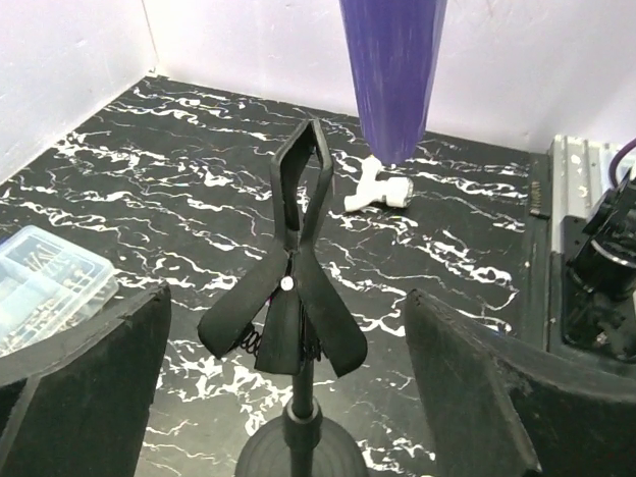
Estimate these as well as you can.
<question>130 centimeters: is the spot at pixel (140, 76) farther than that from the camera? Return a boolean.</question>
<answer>False</answer>
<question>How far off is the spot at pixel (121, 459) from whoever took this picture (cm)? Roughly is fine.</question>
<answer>11 centimeters.</answer>
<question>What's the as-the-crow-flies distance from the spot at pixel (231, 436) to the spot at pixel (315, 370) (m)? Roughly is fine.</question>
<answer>0.10 meters.</answer>
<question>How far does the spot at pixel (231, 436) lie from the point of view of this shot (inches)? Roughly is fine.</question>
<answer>15 inches.</answer>
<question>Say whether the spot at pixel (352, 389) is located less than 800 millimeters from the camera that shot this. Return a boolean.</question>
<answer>True</answer>
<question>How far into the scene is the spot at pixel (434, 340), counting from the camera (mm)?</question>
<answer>121 millimeters.</answer>
